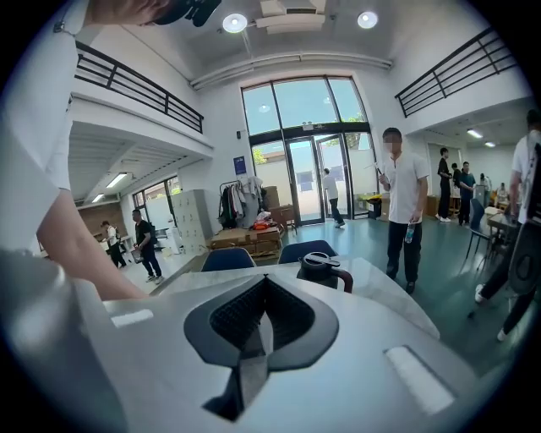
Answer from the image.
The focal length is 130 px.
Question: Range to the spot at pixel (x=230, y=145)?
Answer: 299 cm

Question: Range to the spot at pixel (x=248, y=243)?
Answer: 206 cm

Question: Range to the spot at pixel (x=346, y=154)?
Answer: 285 cm

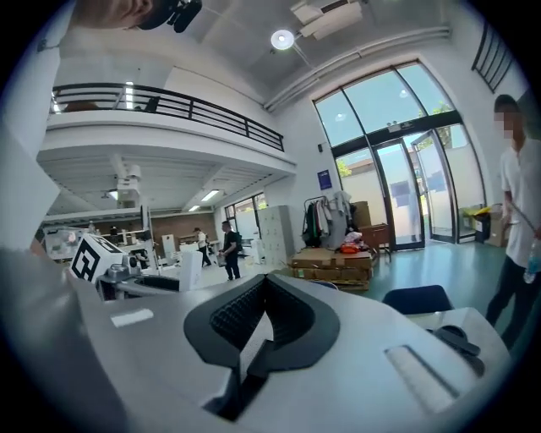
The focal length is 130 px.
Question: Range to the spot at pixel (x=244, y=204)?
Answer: 513 cm

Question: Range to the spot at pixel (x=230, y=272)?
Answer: 268 cm

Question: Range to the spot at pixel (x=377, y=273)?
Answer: 161 cm

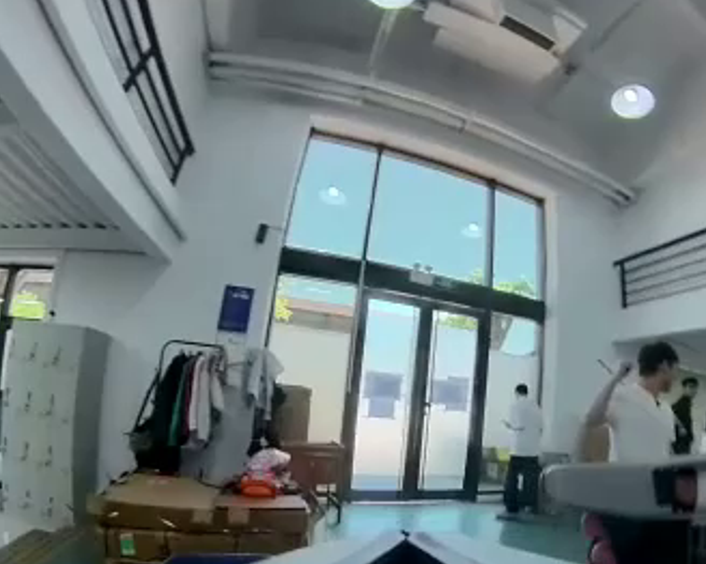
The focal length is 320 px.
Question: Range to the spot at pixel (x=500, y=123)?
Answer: 377 cm

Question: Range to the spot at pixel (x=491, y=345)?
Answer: 362 cm

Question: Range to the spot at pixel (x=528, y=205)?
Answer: 439 cm

